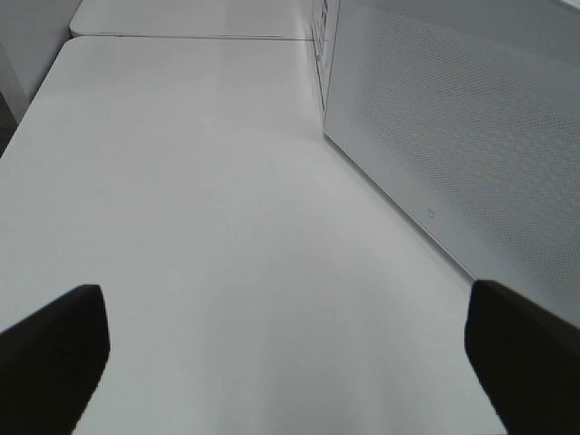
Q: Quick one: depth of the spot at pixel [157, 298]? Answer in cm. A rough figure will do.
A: 38 cm
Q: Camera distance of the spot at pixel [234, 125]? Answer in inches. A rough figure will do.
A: 21 in
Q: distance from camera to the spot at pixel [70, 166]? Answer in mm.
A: 485 mm
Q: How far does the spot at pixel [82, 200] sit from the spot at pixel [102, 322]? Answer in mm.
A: 371 mm
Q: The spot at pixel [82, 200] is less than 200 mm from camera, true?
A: no
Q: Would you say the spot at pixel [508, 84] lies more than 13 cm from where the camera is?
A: yes
